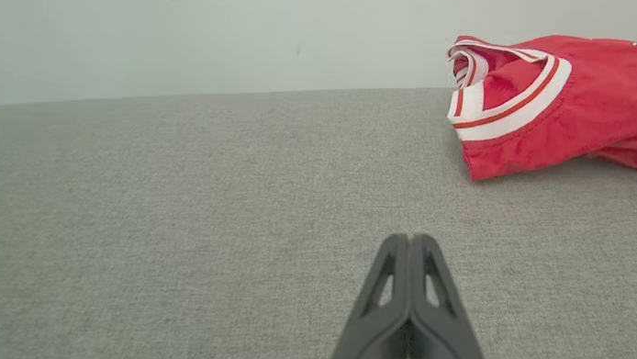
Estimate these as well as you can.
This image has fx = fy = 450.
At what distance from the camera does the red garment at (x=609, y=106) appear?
The red garment at (x=609, y=106) sits about 24.1 centimeters away.

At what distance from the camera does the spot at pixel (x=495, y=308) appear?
The spot at pixel (x=495, y=308) sits about 19.4 centimeters away.

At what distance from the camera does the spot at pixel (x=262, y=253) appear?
The spot at pixel (x=262, y=253) sits about 25.6 centimeters away.

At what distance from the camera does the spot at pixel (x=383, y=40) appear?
The spot at pixel (x=383, y=40) sits about 60.7 centimeters away.

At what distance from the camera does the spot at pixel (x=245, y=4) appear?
The spot at pixel (x=245, y=4) sits about 61.0 centimeters away.

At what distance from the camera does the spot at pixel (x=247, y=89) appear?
The spot at pixel (x=247, y=89) sits about 67.1 centimeters away.

